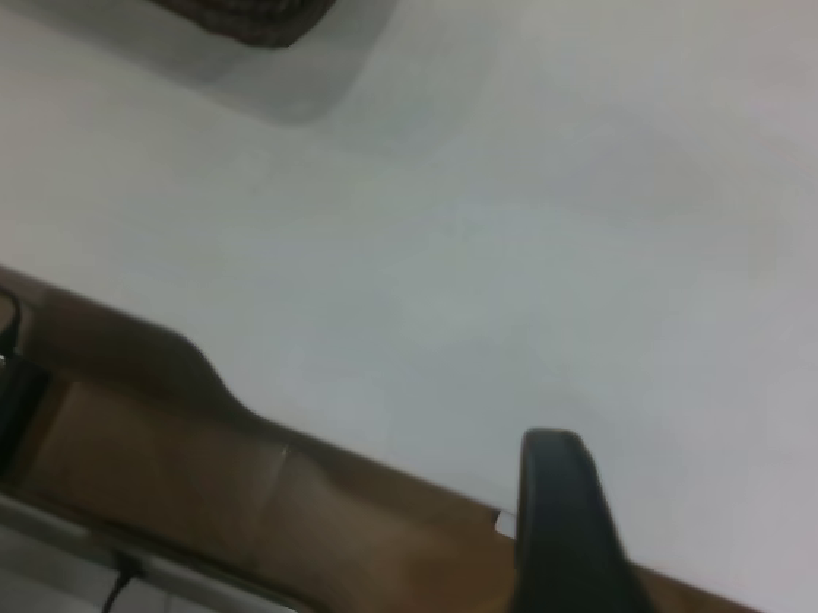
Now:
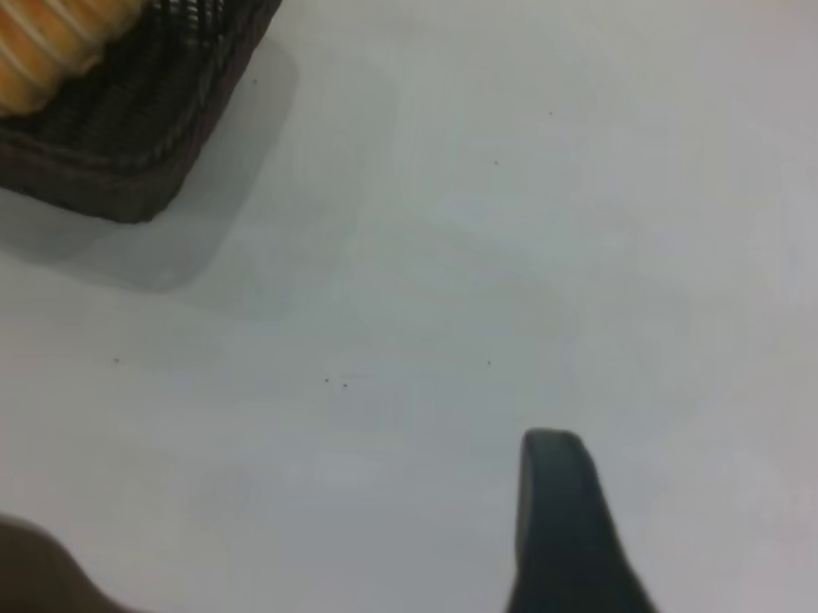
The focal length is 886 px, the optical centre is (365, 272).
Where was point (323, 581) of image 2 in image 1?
[430, 414]
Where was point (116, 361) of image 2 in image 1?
[252, 190]
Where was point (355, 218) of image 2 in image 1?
[497, 53]
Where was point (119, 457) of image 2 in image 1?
[252, 282]
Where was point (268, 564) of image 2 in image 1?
[381, 393]
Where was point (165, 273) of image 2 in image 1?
[301, 103]
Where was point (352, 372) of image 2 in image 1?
[476, 221]
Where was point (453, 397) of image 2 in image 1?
[574, 254]
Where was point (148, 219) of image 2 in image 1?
[286, 45]
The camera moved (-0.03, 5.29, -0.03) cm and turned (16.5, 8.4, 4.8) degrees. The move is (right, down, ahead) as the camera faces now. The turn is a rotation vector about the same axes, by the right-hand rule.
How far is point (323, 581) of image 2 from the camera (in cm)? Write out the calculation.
Match in image 1: (430, 414)
Lens distortion: small
Corrected for the turn = (430, 414) rotated by (-16.5, -8.4, -4.8) degrees = (323, 695)
Shift in y = 695 − 581 = 114 px
Pixels from centre = 695 − 272 = 423 px
Depth = (focal length × move down − pixels from centre × move ahead) ÷ shift = (886 × 5.29 − 423 × (-0.03)) ÷ 114 = (4686.94 − (-12.69)) ÷ 114 = 4699.63 ÷ 114 = 41.2 cm
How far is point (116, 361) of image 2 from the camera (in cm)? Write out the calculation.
Match in image 1: (252, 190)
Lens distortion: small
Corrected for the turn = (252, 190) rotated by (-16.5, -8.4, -4.8) degrees = (117, 465)
Shift in y = 465 − 361 = 104 px
Pixels from centre = 465 − 272 = 193 px
Depth = (focal length × move down − pixels from centre × move ahead) ÷ shift = (886 × 5.29 − 193 × (-0.03)) ÷ 104 = (4686.94 − (-5.79)) ÷ 104 = 4692.73 ÷ 104 = 45.1 cm
